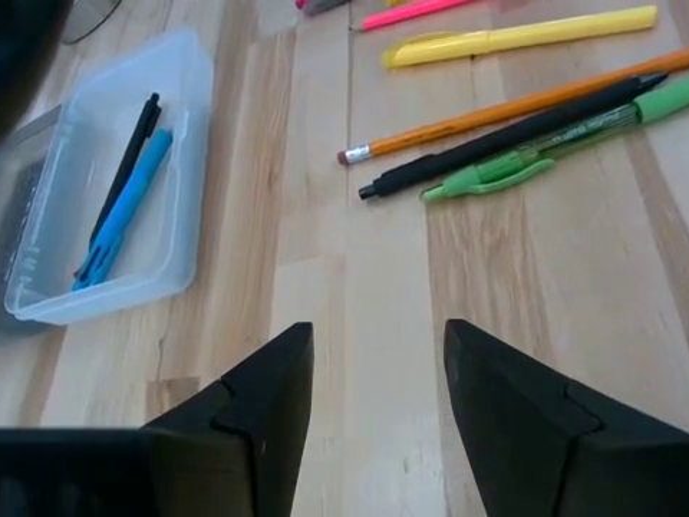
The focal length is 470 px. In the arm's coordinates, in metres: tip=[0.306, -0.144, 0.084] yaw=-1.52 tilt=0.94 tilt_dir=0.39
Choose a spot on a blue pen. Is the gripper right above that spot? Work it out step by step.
Blue pen: at (108, 243)
Spot straight below the gripper: (463, 419)
Offset right in the picture ≈ -0.223 m
Offset up in the picture ≈ 0.131 m
Picture right, in the arm's axes = (cos(yaw), sin(yaw)) = (cos(-1.52), sin(-1.52)) = (0.051, -0.999)
Picture up, in the arm's axes = (-sin(yaw), cos(yaw)) = (0.999, 0.051)
Move = offset right × picture right + offset up × picture up = -0.223 × (0.051, -0.999) + 0.131 × (0.999, 0.051) = (0.119, 0.229) m
Target = tip + move = (0.306, -0.144) + (0.119, 0.229) = (0.425, 0.085) m
Distance to move = √(0.119² + 0.229²) = 0.258 m
Lined up (within 0.02 m)? 0.258 ≥ 0.02, so no
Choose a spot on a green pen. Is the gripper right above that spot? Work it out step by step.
Green pen: at (490, 177)
Spot straight below the gripper: (463, 419)
Offset right in the picture ≈ 0.028 m
Offset up in the picture ≈ 0.105 m
Picture right, in the arm's axes = (cos(yaw), sin(yaw)) = (cos(-1.52), sin(-1.52)) = (0.051, -0.999)
Picture up, in the arm's axes = (-sin(yaw), cos(yaw)) = (0.999, 0.051)
Move = offset right × picture right + offset up × picture up = 0.028 × (0.051, -0.999) + 0.105 × (0.999, 0.051) = (0.106, -0.023) m
Target = tip + move = (0.306, -0.144) + (0.106, -0.023) = (0.412, -0.167) m
Distance to move = √(0.106² + (-0.023)²) = 0.108 m
Lined up (within 0.02 m)? 0.108 ≥ 0.02, so no
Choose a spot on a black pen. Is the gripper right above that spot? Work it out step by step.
Black pen: at (432, 165)
Spot straight below the gripper: (463, 419)
Offset right in the picture ≈ 0.003 m
Offset up in the picture ≈ 0.120 m
Picture right, in the arm's axes = (cos(yaw), sin(yaw)) = (cos(-1.52), sin(-1.52)) = (0.051, -0.999)
Picture up, in the arm's axes = (-sin(yaw), cos(yaw)) = (0.999, 0.051)
Move = offset right × picture right + offset up × picture up = 0.003 × (0.051, -0.999) + 0.120 × (0.999, 0.051) = (0.120, 0.003) m
Target = tip + move = (0.306, -0.144) + (0.120, 0.003) = (0.426, -0.141) m
Distance to move = √(0.120² + 0.003²) = 0.120 m
Lined up (within 0.02 m)? 0.120 ≥ 0.02, so no
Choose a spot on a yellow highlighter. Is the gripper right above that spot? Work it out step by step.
Yellow highlighter: at (445, 45)
Spot straight below the gripper: (463, 419)
Offset right in the picture ≈ 0.020 m (measured parallel to the ground, though from here the point appears left of the landing spot)
Offset up in the picture ≈ 0.196 m
Picture right, in the arm's axes = (cos(yaw), sin(yaw)) = (cos(-1.52), sin(-1.52)) = (0.051, -0.999)
Picture up, in the arm's axes = (-sin(yaw), cos(yaw)) = (0.999, 0.051)
Move = offset right × picture right + offset up × picture up = 0.020 × (0.051, -0.999) + 0.196 × (0.999, 0.051) = (0.197, -0.010) m
Target = tip + move = (0.306, -0.144) + (0.197, -0.010) = (0.503, -0.154) m
Distance to move = √(0.197² + (-0.010)²) = 0.197 m
Lined up (within 0.02 m)? 0.197 ≥ 0.02, so no
